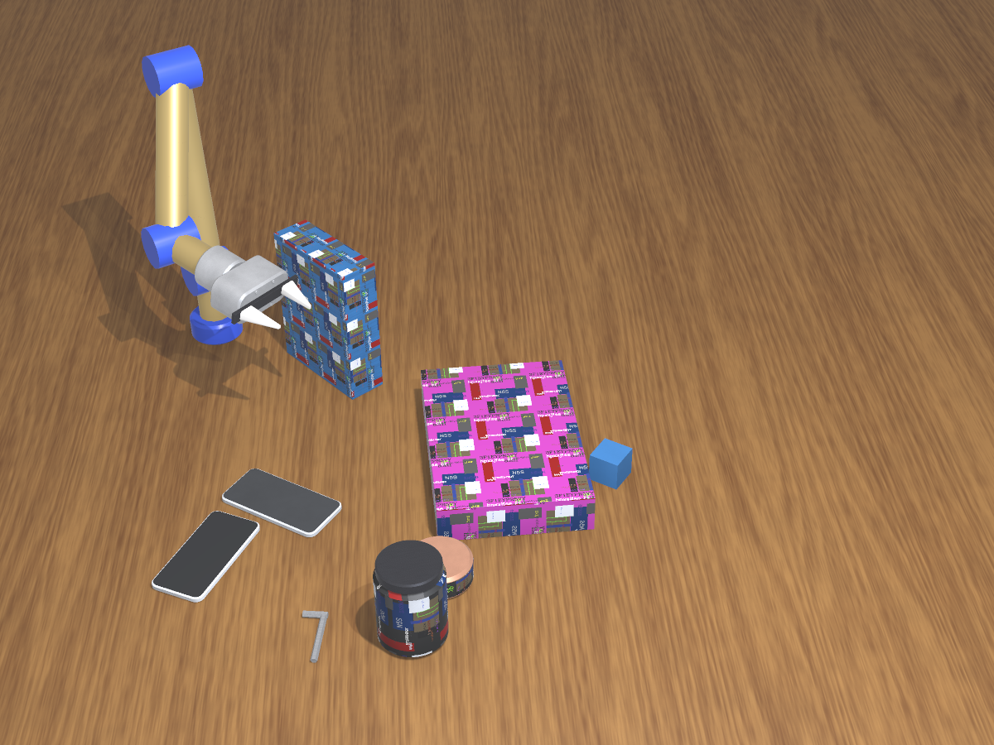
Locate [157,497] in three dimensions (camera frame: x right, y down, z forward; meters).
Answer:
(-0.451, 0.167, 1.987)

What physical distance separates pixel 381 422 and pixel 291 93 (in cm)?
108.7

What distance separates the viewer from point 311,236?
6.955 feet

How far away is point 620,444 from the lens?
200.2 centimetres

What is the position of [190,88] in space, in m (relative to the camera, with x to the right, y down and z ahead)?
(-0.426, -0.395, 2.072)

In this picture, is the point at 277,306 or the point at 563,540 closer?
the point at 563,540

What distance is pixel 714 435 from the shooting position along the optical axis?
2083 millimetres

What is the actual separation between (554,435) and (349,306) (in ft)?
1.11

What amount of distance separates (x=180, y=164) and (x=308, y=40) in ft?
3.93

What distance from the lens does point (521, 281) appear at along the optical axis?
2407mm

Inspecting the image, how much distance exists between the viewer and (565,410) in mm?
2044

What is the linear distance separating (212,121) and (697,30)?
1.06 m

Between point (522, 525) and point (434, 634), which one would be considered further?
point (522, 525)

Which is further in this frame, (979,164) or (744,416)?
(979,164)

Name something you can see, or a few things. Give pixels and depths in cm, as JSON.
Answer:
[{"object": "hex key", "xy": [319, 632], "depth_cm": 177.6}, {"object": "box", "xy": [505, 451], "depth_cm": 197.3}]

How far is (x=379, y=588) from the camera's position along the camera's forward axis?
1705mm

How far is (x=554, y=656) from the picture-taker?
1753 millimetres

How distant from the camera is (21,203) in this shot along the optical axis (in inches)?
103.40
